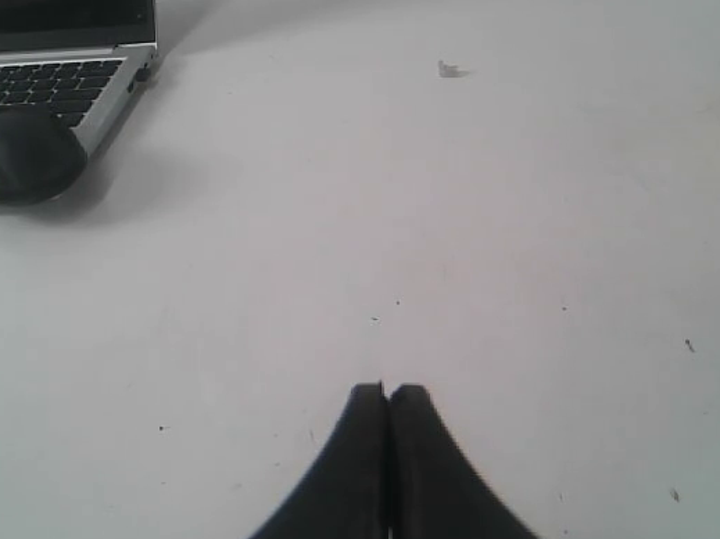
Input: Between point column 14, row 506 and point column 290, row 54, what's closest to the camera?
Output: Point column 14, row 506, I think.
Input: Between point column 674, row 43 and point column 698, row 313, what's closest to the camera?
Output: Point column 698, row 313, I think.
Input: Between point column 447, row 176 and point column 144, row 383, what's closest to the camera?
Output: Point column 144, row 383, I think.
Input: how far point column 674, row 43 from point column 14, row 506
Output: 51.1 cm or so.
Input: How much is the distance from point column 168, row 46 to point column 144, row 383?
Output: Approximately 36.9 cm.
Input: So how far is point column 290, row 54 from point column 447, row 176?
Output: Best guess: 21.7 cm.
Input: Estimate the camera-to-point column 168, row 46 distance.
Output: That's 57.7 cm.
